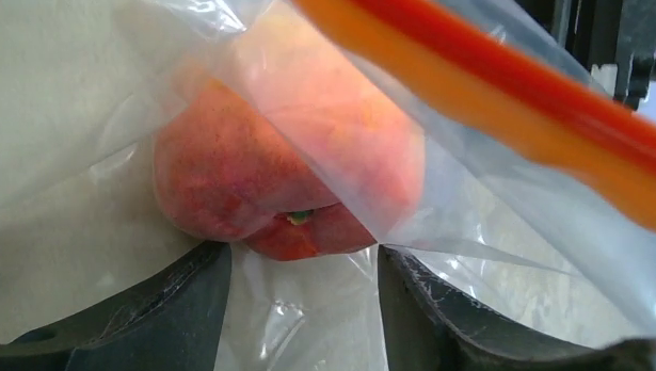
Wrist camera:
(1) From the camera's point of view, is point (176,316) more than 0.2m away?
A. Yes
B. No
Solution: B.
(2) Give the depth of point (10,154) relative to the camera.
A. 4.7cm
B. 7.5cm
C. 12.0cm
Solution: C.
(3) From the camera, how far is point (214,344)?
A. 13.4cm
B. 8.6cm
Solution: A.
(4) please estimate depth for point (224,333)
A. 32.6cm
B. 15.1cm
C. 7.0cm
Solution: B.
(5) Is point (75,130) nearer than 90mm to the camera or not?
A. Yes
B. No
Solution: B.
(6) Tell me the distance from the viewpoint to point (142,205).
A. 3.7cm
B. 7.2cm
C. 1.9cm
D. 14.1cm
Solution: D.
